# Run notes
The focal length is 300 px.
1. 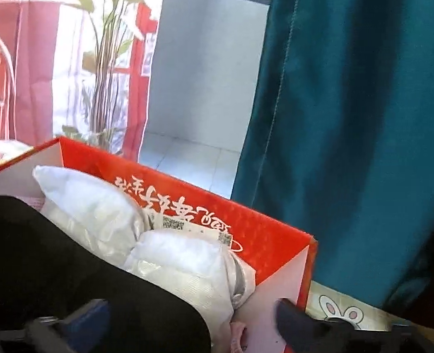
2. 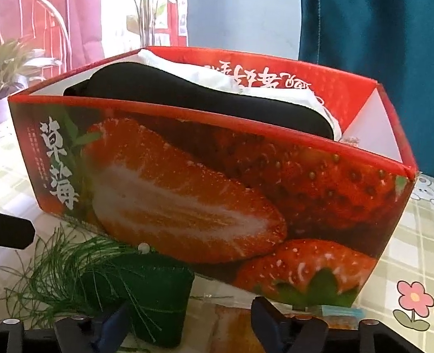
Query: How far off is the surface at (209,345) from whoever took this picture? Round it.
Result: About 18 cm.
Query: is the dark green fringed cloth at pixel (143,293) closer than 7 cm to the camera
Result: No.
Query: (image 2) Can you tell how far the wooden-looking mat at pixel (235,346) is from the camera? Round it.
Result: About 15 cm.
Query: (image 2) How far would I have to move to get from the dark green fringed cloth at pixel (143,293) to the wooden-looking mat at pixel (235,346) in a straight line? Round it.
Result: About 6 cm.
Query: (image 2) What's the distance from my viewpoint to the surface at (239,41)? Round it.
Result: About 190 cm.
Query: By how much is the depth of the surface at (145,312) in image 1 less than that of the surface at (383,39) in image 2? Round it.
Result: 19 cm.
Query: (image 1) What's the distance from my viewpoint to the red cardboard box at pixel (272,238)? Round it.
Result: About 28 cm.
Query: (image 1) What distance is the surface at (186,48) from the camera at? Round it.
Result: About 185 cm.
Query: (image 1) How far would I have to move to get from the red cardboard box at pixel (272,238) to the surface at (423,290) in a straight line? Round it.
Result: About 45 cm.
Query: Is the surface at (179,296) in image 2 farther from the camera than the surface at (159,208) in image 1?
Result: No.
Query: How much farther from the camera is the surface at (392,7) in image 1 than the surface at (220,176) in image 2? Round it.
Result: 8 cm.
